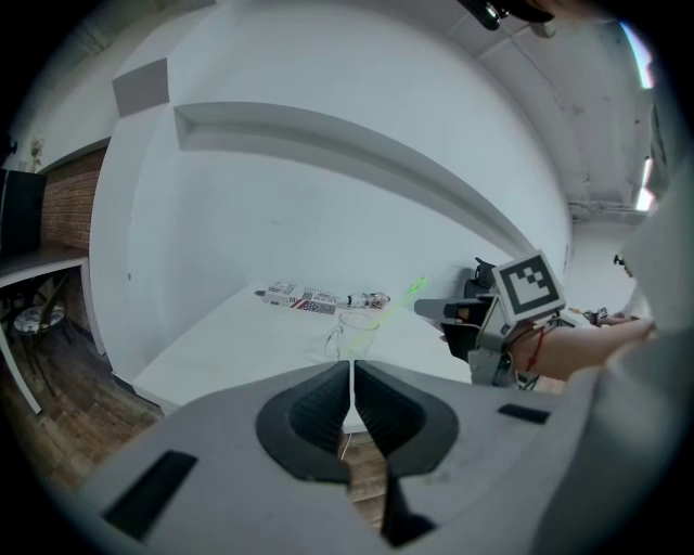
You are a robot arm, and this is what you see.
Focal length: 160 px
The camera's distance to point (387, 211) is greater than its distance to point (233, 209) by 0.173 m.
Looking through the camera, point (390, 281) is about 0.846 m away.
Relative to the camera, point (406, 240) sits at a depth of 0.823 m.
Judging by eye, point (291, 266) is 0.708 m from the camera.
The estimated distance from point (230, 143) to point (479, 298) is 1.017 m.
Along the camera's viewing axis, point (479, 298) is 0.179 m out.
The camera's distance to point (230, 143) comes out to 0.525 m.
The distance of point (387, 211) from point (406, 240) is about 0.177 m.
